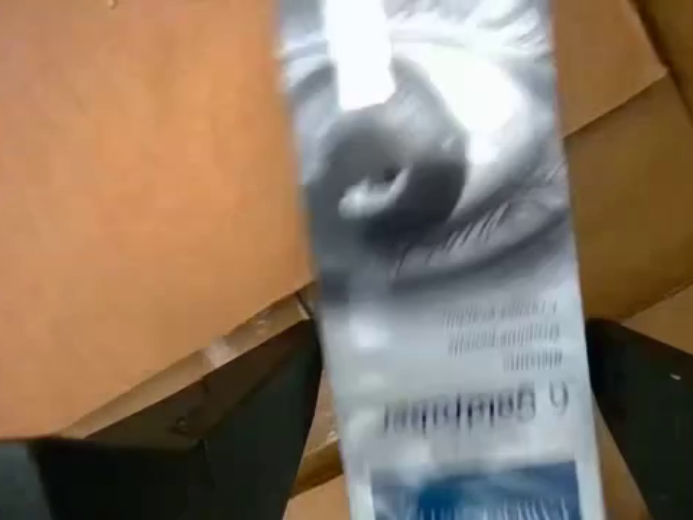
Compute the lateral displacement of the long grey printed carton at (433,217) from the center of the fingertips.

left: 0.7 centimetres

What distance separates the long grey printed carton at (433,217) from the camera?

about 8.9 centimetres

